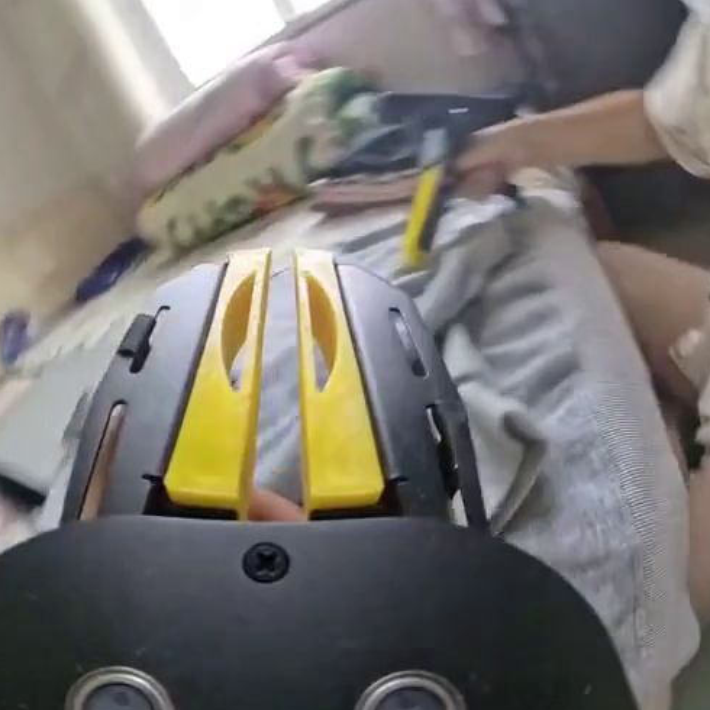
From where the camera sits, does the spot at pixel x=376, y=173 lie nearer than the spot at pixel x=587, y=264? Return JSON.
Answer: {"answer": false}
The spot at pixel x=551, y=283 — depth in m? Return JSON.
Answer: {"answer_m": 0.59}
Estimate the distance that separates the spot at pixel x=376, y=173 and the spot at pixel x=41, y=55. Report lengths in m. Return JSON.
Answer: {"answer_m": 3.60}
